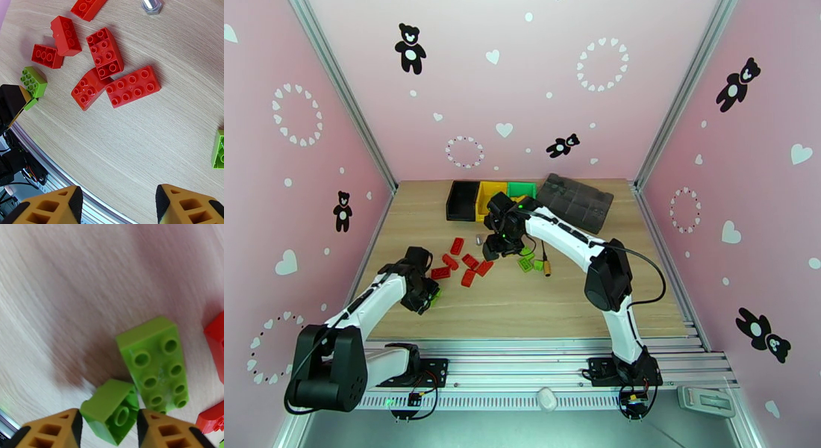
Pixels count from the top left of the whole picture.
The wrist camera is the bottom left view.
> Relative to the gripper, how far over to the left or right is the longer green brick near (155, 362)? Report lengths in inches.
0.9 inches to the right
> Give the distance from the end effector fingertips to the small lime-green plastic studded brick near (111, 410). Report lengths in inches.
Approx. 0.6 inches
